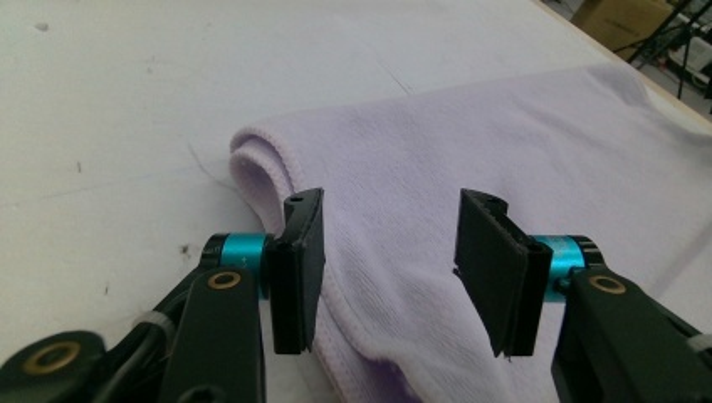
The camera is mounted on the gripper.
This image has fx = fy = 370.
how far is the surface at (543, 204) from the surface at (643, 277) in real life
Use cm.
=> Approximately 6.7 cm.
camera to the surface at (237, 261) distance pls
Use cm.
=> Approximately 7.7 cm.
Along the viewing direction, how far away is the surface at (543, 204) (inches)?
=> Approximately 8.5 in.
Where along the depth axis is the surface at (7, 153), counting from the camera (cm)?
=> Approximately 14.0 cm.
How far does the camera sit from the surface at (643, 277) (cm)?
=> Approximately 20.3 cm.
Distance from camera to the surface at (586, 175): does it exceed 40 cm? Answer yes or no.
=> No.
